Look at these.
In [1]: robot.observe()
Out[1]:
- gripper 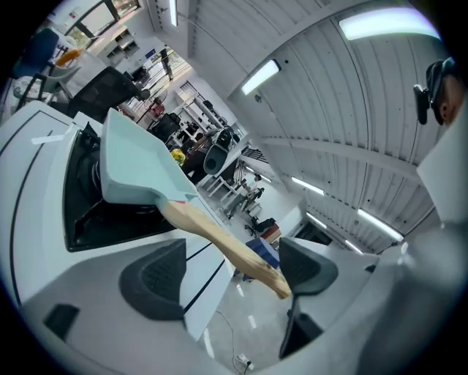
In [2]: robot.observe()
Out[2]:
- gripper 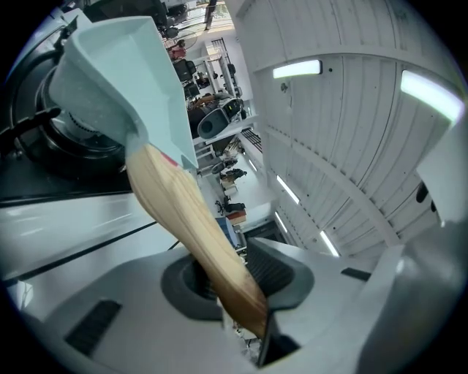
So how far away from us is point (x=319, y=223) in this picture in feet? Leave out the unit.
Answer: 7.4
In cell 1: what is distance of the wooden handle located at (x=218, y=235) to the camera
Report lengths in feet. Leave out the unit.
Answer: 0.3
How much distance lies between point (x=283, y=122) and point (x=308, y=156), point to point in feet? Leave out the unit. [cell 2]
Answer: 3.8
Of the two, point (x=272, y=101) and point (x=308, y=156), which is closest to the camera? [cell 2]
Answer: point (x=308, y=156)
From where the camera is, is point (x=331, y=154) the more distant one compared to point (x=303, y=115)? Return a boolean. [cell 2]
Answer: False
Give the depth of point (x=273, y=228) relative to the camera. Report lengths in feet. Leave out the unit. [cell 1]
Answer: 14.1
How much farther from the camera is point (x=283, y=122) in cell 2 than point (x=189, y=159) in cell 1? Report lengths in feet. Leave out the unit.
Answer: 3.2
